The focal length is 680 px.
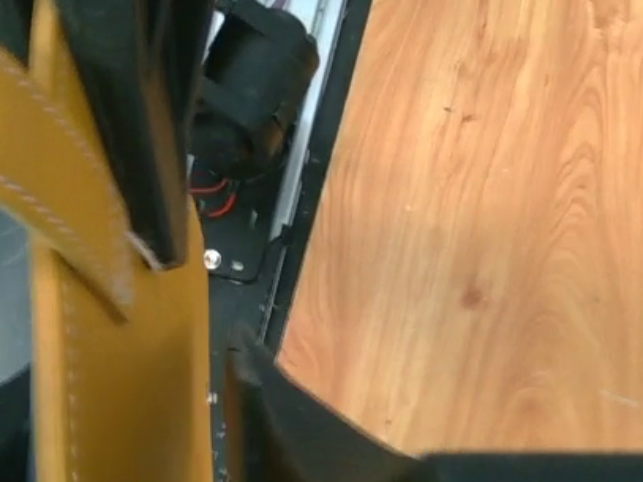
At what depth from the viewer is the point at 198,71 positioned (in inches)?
5.66

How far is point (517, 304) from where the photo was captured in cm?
47.9

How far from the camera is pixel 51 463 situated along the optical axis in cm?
7.8

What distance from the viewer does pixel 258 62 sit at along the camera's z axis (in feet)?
1.25

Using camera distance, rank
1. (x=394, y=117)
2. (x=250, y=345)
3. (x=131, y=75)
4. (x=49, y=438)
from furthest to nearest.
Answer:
1. (x=394, y=117)
2. (x=250, y=345)
3. (x=131, y=75)
4. (x=49, y=438)

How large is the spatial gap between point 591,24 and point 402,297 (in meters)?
0.24

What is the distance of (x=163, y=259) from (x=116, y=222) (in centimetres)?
2.8

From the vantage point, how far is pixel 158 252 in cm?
11.9

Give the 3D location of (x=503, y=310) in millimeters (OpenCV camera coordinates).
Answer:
(116, 46, 478)

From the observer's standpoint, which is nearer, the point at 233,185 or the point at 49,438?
the point at 49,438

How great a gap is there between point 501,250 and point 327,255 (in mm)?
116

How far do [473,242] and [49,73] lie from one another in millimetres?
424

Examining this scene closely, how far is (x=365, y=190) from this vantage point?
504 mm

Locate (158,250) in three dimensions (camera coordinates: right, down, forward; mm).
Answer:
(-29, 2, 119)

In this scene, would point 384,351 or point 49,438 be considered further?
point 384,351

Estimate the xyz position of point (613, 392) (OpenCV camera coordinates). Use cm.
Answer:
(17.8, 9.5, 46.3)

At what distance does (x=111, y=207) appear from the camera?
9.3cm

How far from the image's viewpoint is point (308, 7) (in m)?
0.55

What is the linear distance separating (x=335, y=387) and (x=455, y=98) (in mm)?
227

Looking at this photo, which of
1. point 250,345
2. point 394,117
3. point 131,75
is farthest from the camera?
point 394,117

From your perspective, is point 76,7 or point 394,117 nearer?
point 76,7

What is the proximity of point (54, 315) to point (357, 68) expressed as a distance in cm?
47.7

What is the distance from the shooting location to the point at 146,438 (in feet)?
0.35
